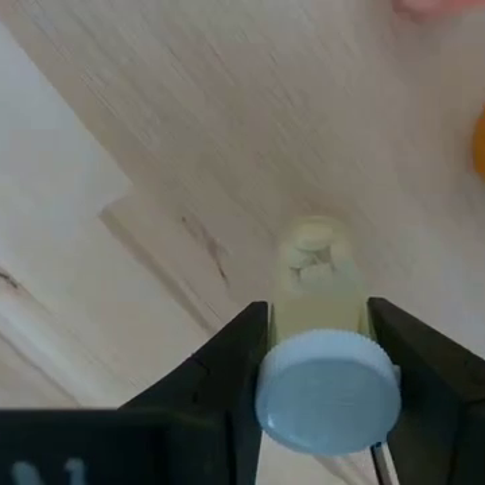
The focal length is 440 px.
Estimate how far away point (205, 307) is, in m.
0.202
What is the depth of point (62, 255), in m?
0.190
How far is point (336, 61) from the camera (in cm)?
12.5
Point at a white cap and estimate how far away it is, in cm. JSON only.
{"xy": [329, 385], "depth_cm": 7.5}
